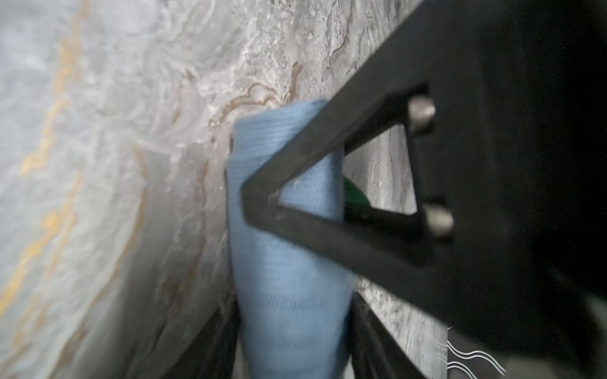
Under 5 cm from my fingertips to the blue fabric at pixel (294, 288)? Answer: yes
